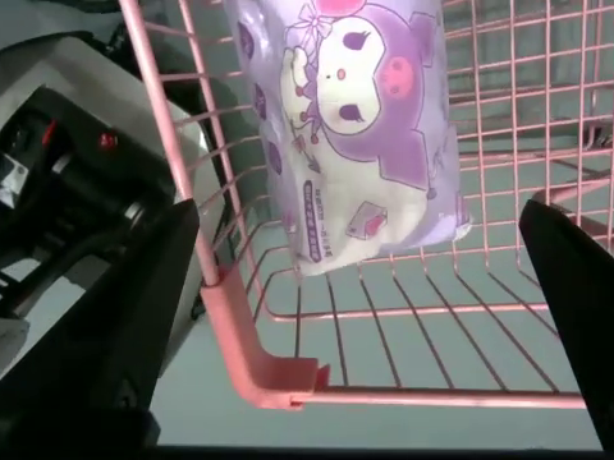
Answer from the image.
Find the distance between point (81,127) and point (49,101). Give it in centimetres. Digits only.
6.2
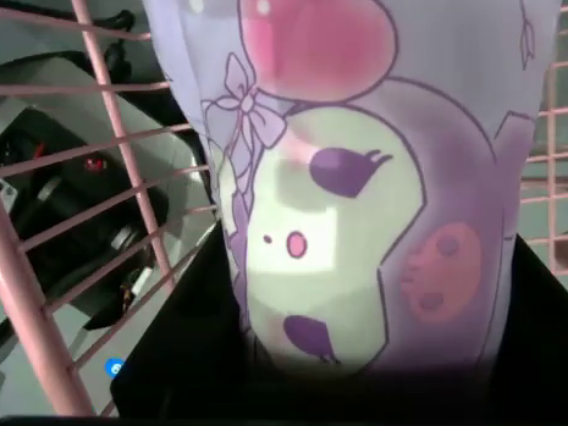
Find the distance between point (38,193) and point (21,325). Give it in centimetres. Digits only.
71.1
